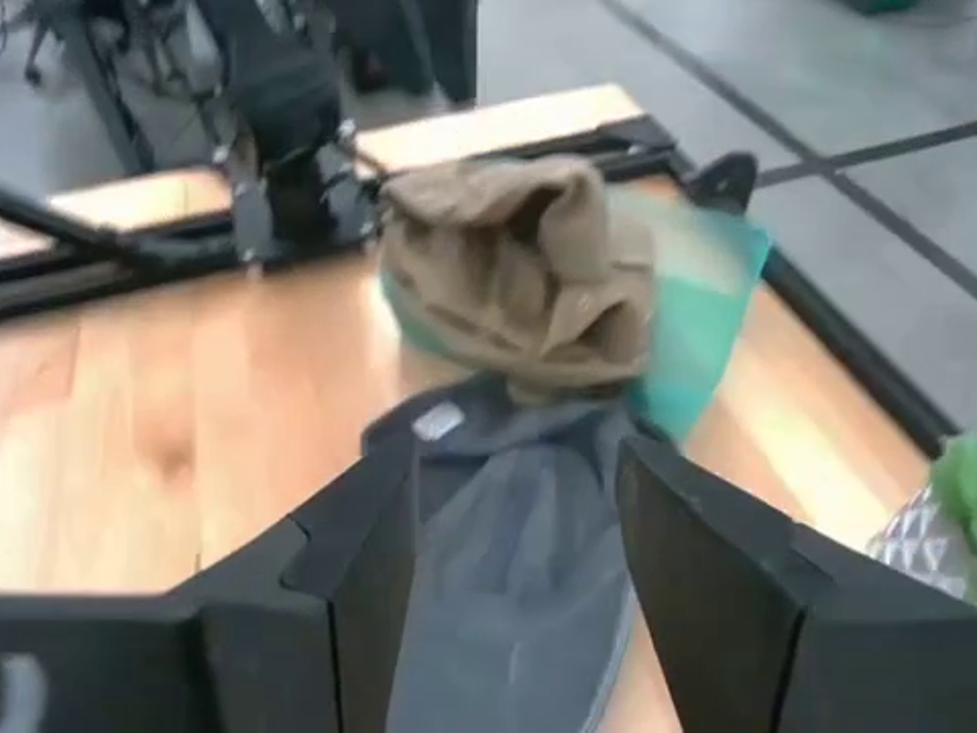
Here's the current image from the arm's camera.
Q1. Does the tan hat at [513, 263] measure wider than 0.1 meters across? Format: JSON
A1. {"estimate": true}

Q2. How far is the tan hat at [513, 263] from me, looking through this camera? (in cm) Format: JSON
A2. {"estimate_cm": 44.0}

